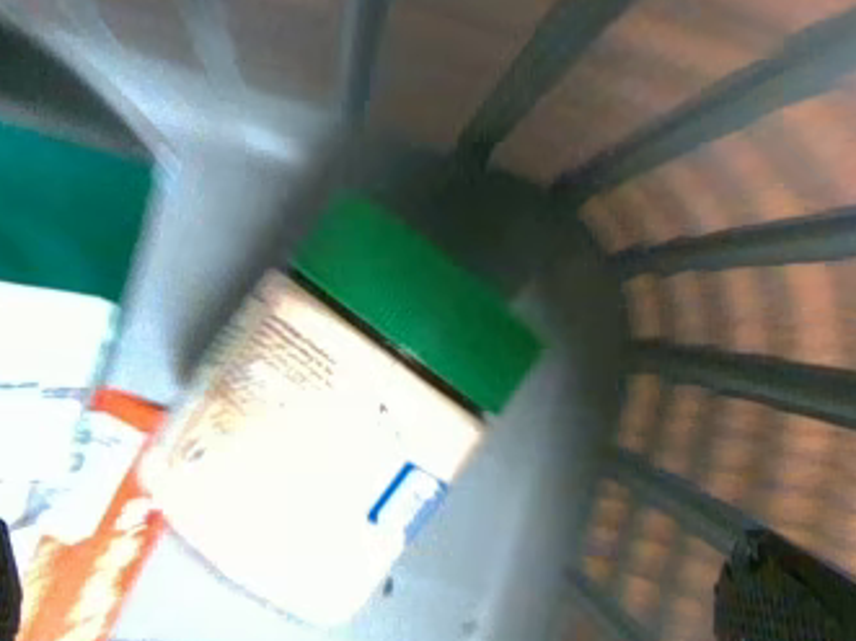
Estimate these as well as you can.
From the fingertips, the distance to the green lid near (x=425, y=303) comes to 10.2 centimetres.
